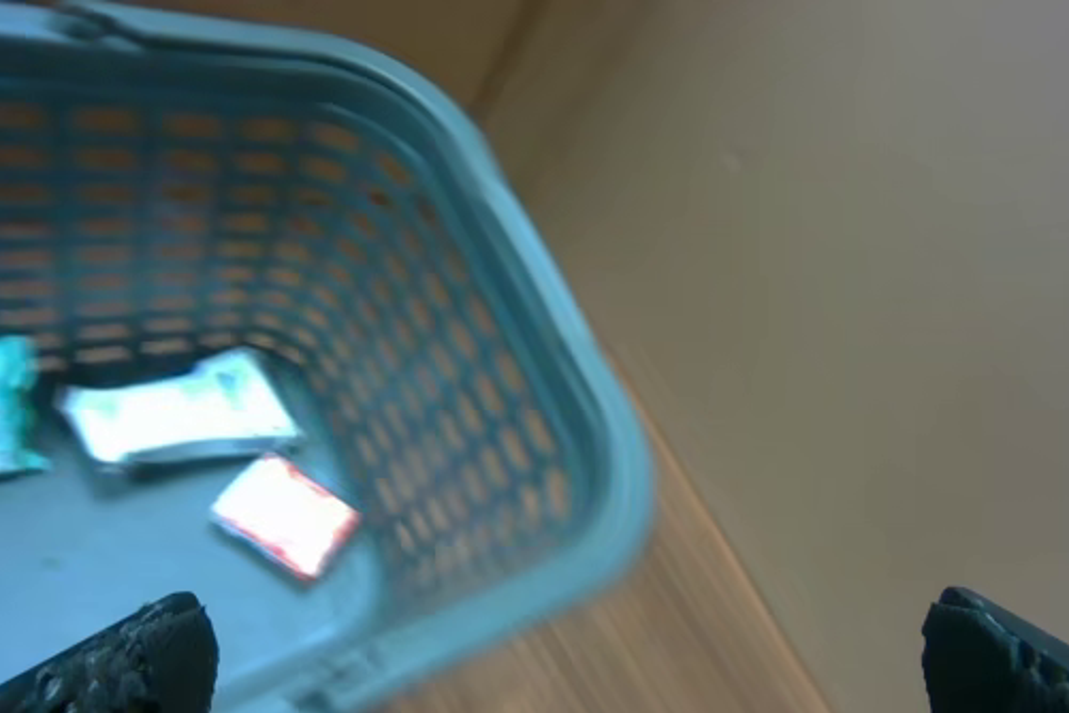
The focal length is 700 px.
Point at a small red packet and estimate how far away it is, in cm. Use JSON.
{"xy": [284, 519], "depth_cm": 44.3}
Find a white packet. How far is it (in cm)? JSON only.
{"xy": [169, 413], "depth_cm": 43.5}
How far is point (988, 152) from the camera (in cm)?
46.9
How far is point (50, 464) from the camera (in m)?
0.410
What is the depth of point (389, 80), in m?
0.357
